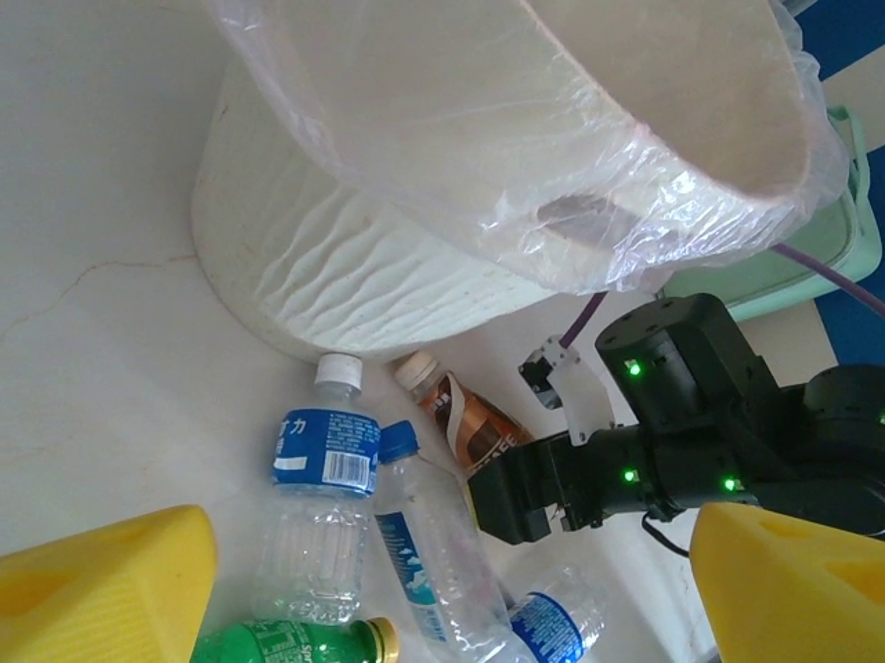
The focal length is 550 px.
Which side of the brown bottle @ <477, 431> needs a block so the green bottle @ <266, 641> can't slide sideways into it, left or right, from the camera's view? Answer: left
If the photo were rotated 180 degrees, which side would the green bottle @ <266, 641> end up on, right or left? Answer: right
